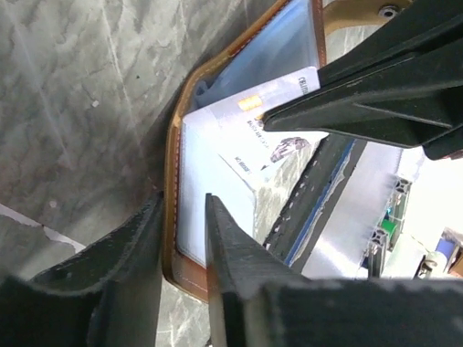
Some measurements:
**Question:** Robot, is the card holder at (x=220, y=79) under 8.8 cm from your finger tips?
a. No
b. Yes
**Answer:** b

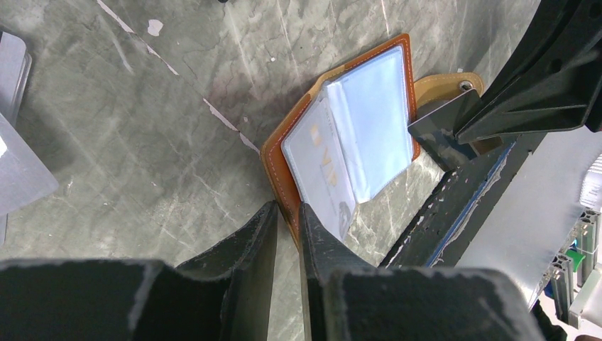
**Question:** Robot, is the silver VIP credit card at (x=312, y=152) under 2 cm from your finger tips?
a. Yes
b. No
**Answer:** b

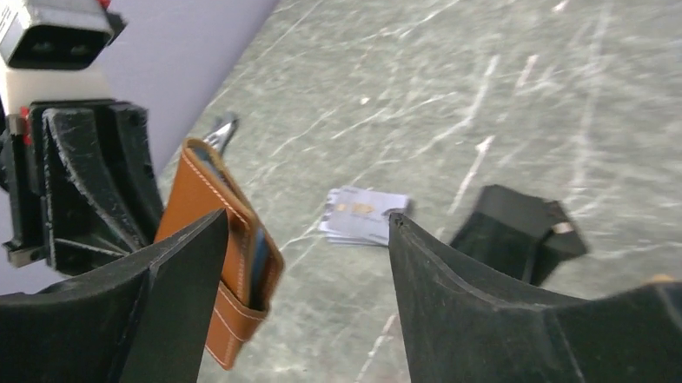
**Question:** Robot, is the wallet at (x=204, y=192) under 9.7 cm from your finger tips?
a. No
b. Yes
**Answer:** b

